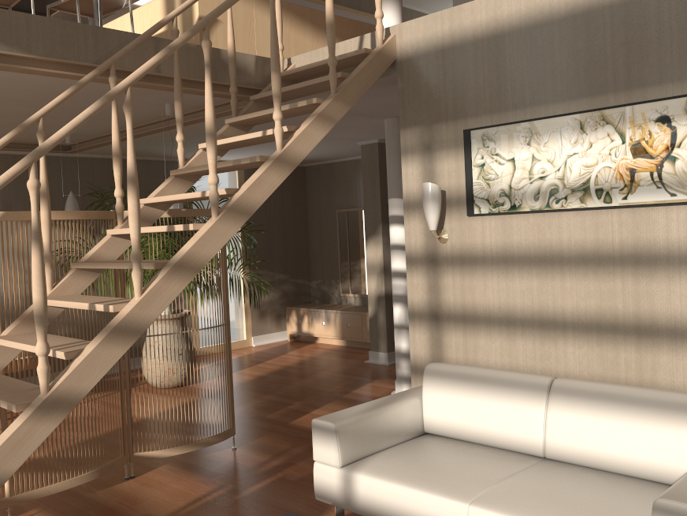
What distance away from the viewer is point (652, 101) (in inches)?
125

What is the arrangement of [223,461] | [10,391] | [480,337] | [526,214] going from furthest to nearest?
[223,461]
[480,337]
[526,214]
[10,391]

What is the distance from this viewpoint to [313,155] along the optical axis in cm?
864

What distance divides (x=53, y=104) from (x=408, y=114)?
2.00 metres

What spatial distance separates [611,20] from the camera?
10.9 feet

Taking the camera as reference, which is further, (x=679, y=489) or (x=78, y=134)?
(x=78, y=134)

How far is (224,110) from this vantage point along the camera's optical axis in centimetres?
541

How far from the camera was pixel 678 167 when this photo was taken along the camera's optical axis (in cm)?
313

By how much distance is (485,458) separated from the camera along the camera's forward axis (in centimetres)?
318

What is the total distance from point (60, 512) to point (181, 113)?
2.37 m

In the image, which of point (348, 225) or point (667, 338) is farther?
point (348, 225)

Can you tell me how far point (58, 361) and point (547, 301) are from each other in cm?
556

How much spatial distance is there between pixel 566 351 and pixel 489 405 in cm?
54

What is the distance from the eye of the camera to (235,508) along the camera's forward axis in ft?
12.4

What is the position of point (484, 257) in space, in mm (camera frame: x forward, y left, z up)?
(3899, -792, 2)

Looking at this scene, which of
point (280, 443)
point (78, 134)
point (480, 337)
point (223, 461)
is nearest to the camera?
point (480, 337)

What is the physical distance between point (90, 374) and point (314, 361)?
5.08m

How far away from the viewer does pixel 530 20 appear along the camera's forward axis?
11.8 feet

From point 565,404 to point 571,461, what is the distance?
241 mm

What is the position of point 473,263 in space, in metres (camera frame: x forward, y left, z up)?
(3.96, -0.74, -0.03)

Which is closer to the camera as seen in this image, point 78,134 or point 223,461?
point 223,461

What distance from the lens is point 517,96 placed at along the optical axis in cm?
369

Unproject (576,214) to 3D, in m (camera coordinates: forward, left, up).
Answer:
(3.50, -1.17, 0.22)
